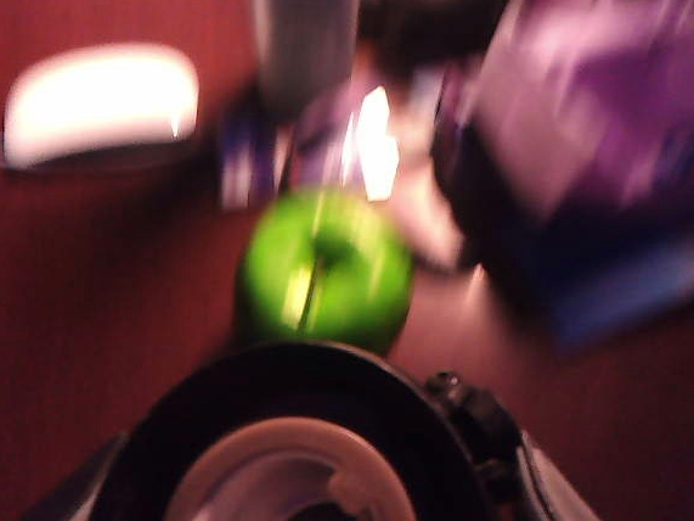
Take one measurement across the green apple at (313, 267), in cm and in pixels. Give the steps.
True span ~ 7.3 cm
Edge pixels: (244, 263), (411, 275)
Span in pixels = sqrt((411 - 244)**2 + (275 - 263)**2) = 167 px
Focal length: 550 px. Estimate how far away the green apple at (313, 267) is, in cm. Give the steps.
Depth = focal length * true span / span in pixels = 550 * 7.3 / 167 = 24.0 cm
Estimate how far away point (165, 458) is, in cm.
8.6
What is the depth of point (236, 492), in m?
0.09
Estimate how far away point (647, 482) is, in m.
0.26
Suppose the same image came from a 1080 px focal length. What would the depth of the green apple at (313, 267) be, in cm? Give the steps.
Depth = focal length * true span / span in pixels = 1080 * 7.3 / 167 = 47.2 cm
